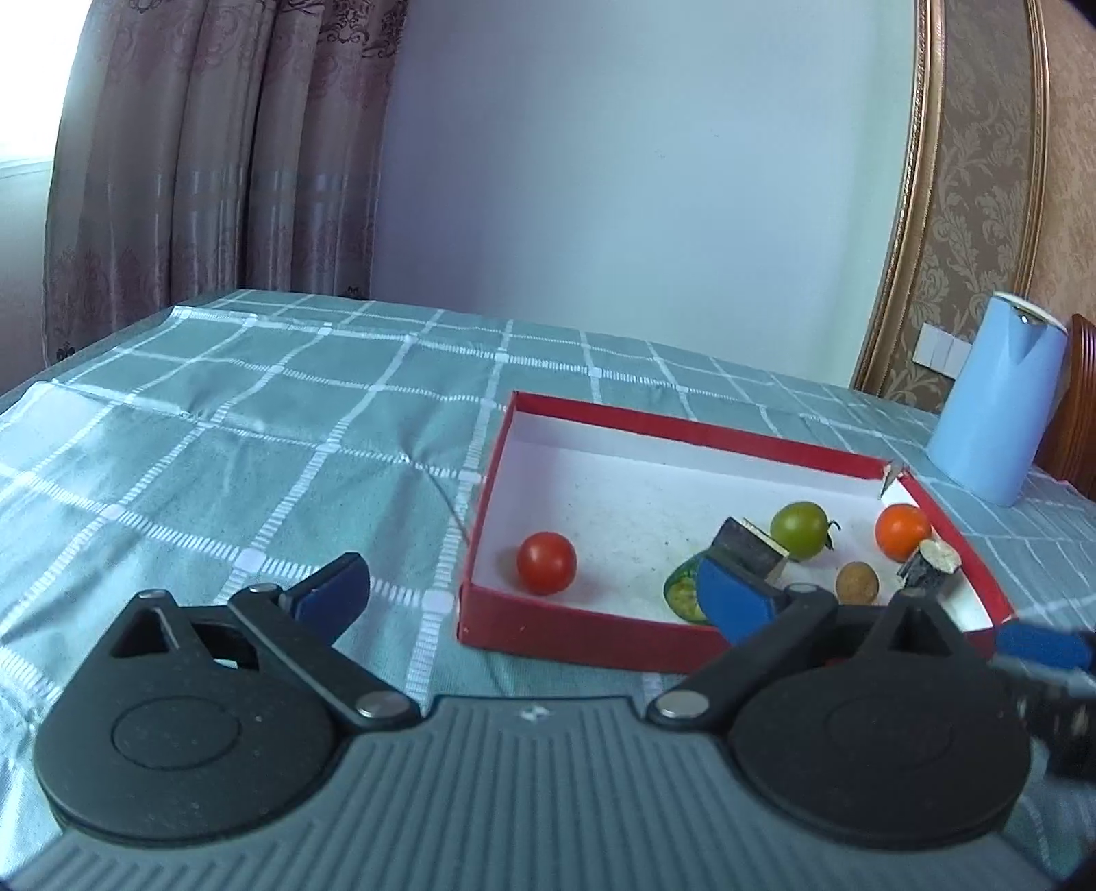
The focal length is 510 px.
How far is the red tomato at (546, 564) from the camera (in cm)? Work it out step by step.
Real span ≈ 2.6 cm
Edges: (516, 564), (577, 564)
Apparent span = 577 - 516 = 61 px
Distance from the camera = focal length * real span / apparent span = 510 * 2.6 / 61 = 21.7 cm
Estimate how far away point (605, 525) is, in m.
0.272
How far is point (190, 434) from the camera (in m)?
0.274
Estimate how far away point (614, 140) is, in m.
0.990
